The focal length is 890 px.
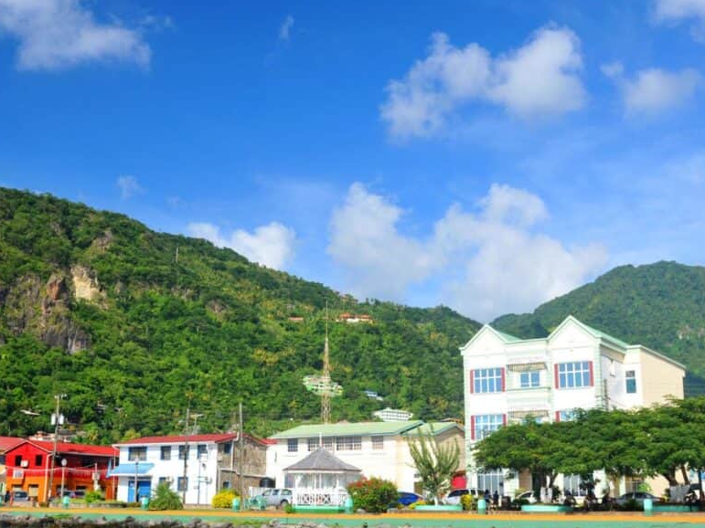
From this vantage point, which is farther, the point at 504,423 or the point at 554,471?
the point at 504,423

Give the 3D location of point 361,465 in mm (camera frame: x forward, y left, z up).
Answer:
(64393, -648, -14600)

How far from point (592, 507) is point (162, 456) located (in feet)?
112

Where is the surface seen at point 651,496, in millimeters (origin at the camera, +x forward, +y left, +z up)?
(49413, -16321, -12732)

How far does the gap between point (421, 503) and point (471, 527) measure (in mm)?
12819

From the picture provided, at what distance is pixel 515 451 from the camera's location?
4717cm

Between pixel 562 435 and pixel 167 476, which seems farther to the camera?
pixel 167 476

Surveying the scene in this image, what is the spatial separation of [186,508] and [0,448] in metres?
23.0

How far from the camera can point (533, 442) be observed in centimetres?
4810

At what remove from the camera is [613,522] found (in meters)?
37.9

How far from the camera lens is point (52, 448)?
7274 cm

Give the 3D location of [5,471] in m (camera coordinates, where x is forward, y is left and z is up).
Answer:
(70.83, 28.18, -16.89)

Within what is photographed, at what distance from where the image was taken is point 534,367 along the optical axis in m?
59.7

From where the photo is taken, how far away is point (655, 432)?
43.5 m

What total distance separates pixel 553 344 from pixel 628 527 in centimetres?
2282

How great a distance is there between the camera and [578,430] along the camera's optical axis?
4714 cm

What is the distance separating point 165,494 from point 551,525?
90.6ft

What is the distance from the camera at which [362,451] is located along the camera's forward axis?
64.6 m

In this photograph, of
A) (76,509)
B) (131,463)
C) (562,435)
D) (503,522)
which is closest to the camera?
(503,522)

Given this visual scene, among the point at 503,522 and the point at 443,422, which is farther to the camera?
the point at 443,422

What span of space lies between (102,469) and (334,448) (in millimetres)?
22570

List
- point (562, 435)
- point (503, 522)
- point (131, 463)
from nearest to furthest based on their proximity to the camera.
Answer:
point (503, 522), point (562, 435), point (131, 463)

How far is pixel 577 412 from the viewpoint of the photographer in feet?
167
